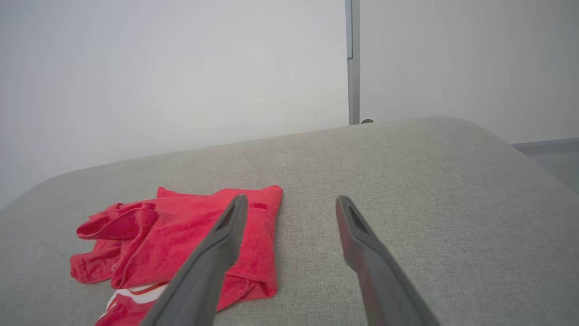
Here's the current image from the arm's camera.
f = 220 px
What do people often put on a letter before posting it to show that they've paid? A postage stamp
Report the depth value at pixel <175, 22>. Measure in inches. 21.5
Work out how far pixel <471, 150> is from the camera's viewpoint. Measure in inches. 13.1
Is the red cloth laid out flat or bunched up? Partly bunched up
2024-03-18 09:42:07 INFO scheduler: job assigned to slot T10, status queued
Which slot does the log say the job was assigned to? The job was assigned to slot T10.
I'm trying to tell which is farther from the camera, pixel <359, 170> or pixel <275, 301>. pixel <359, 170>
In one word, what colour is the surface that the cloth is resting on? Grey
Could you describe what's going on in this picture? A bright red piece of clothing lies on a grey, fabric-like surface, with a bit of white showing near the bottom of the photo. Two dark gripper fingers reach in from the lower edge. Behind the surface is a plain pale wall with a vertical grey strip.
Find the distance between the garment located at <181, 236> and the camera. Measure in inches. 7.9
